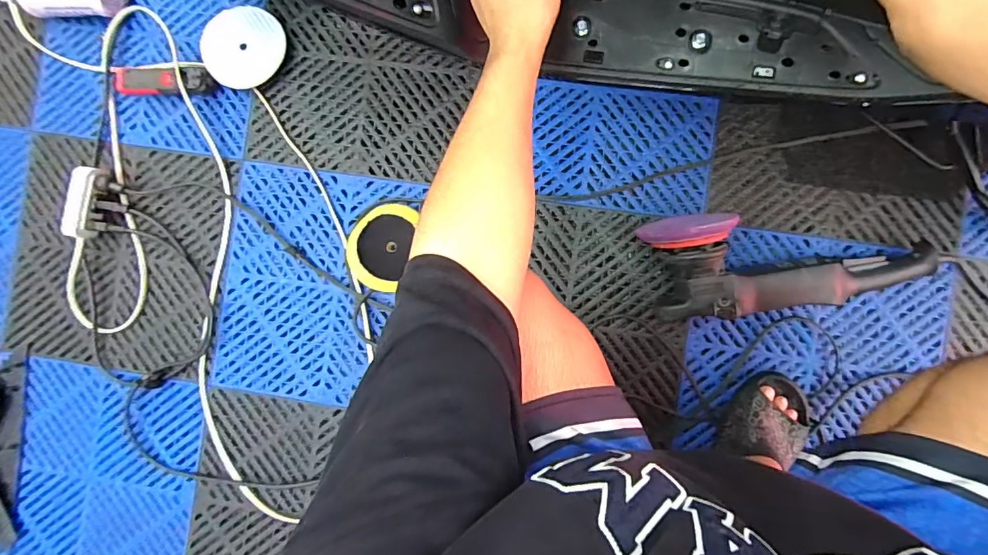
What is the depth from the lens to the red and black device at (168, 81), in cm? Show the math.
Opposite edges: (113, 82), (214, 80)
True size across the line of sight ~ 17.4 cm
Size in the image = sqrt((214 - 113)**2 + (82 - 80)**2) = 101 px
Focal length ~ 470 px
Distance from the camera = focal length * true size / size in the image = 470 * 17.4 / 101 = 81.0 cm
